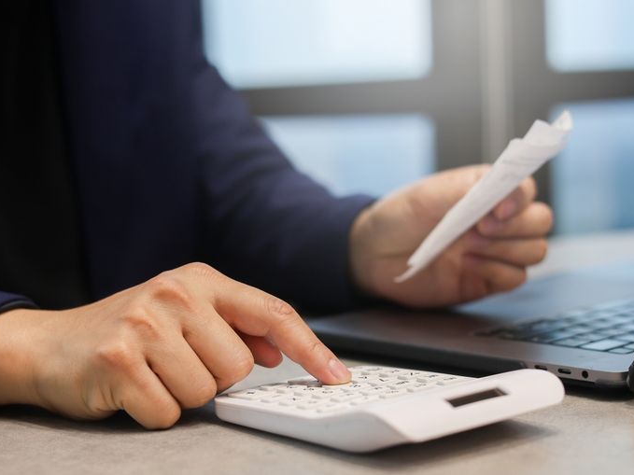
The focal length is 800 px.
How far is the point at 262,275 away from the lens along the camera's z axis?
1005 millimetres

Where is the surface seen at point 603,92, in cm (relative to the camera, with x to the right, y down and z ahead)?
(92, -46, 258)

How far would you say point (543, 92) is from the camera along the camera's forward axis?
245 centimetres

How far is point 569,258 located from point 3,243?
0.81m

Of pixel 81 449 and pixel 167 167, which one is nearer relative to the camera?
pixel 81 449

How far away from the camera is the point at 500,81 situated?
2.41 metres

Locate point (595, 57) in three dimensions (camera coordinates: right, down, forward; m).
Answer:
(0.89, -0.58, 2.58)

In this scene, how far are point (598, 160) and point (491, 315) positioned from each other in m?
2.31

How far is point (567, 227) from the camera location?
2.78m

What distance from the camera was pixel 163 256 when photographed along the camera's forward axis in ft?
3.30

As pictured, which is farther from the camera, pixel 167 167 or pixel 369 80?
pixel 369 80

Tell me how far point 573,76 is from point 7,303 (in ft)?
7.42

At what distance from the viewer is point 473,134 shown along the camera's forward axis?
247cm

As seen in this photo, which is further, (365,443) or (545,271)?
(545,271)

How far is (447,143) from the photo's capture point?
97.9 inches

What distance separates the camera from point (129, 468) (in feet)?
1.35

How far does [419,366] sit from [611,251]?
0.75m

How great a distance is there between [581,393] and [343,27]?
224 cm

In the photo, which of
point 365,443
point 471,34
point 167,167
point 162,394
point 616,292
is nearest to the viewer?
point 365,443

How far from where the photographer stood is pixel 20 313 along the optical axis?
0.55 meters

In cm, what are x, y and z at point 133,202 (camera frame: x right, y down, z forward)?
(-22, -4, 97)

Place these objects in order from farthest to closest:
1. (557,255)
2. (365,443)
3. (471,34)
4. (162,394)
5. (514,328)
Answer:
1. (471,34)
2. (557,255)
3. (514,328)
4. (162,394)
5. (365,443)

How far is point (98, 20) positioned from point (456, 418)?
2.28ft
